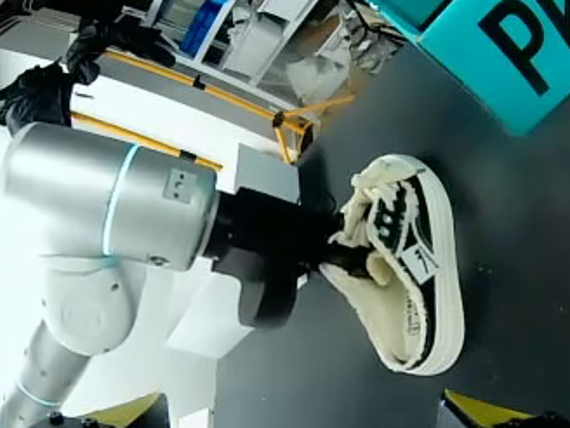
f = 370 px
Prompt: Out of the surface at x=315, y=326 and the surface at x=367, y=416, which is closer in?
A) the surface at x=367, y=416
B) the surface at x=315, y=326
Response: A

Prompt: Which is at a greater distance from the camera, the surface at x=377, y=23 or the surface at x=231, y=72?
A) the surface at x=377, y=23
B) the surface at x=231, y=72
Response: B

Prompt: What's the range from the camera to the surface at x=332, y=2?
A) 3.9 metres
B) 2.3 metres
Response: B

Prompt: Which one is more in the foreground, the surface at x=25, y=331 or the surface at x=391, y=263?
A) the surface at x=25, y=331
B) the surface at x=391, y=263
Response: B

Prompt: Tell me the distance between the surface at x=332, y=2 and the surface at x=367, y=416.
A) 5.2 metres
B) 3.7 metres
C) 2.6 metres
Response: C

